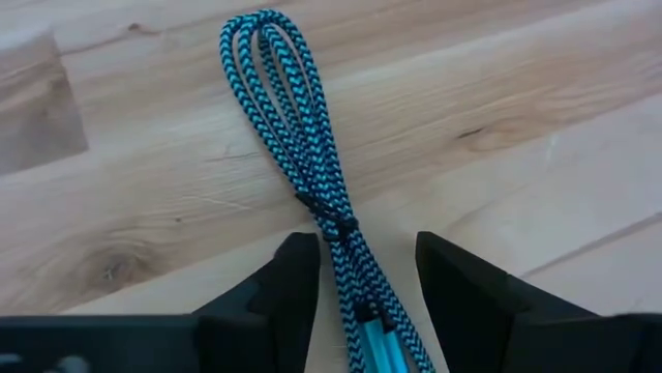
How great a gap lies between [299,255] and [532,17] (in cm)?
11.9

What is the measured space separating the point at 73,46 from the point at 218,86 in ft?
0.140

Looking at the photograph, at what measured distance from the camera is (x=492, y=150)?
113mm

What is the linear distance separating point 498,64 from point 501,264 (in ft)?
0.225

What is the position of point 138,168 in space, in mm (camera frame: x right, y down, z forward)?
(-56, -6, 96)

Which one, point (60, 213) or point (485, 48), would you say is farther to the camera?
point (485, 48)

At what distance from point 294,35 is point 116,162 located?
63 mm

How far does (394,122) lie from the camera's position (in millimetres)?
108

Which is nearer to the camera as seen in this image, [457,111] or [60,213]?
[60,213]

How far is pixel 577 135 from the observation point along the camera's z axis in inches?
4.65

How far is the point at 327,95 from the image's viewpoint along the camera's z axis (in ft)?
0.348

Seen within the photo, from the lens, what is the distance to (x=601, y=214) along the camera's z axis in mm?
116

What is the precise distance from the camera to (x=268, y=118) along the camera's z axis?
9.7 cm

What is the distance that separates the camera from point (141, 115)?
0.319 ft

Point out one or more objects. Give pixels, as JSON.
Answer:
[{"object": "teal cable", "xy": [310, 170]}]

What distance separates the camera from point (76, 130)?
3.71 inches

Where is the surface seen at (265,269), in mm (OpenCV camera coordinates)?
(-16, 19, 77)

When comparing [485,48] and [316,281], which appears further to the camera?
[485,48]
